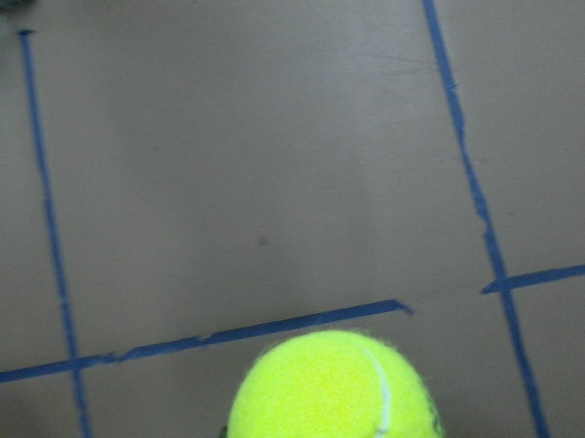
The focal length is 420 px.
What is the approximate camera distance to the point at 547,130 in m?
0.39

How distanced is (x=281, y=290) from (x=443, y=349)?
154 mm

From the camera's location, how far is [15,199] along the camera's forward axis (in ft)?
1.44

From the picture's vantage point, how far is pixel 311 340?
0.16 metres

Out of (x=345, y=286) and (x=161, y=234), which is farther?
(x=161, y=234)

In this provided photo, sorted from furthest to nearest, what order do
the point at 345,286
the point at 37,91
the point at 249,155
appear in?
the point at 37,91
the point at 249,155
the point at 345,286

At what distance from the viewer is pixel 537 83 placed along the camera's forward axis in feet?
1.28

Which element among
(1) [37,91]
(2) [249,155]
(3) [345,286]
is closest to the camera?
(3) [345,286]

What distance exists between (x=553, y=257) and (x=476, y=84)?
17.3cm

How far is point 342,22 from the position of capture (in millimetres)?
423

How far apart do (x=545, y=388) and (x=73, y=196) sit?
0.48 m

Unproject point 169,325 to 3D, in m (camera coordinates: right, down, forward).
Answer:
(-0.119, 0.103, 0.405)

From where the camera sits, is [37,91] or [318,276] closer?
[318,276]

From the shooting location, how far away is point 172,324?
40.5 cm

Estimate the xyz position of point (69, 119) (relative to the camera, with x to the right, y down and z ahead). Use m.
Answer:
(-0.235, -0.103, 0.444)

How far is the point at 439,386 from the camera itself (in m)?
0.37

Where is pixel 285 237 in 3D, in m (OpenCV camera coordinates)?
(-0.008, 0.019, 0.403)

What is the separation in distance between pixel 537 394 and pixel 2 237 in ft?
1.76

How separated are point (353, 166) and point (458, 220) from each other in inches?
4.26

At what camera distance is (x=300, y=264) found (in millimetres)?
398

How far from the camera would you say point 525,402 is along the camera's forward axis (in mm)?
364

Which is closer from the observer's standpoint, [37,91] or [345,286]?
[345,286]

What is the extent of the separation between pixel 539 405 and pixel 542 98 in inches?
10.83
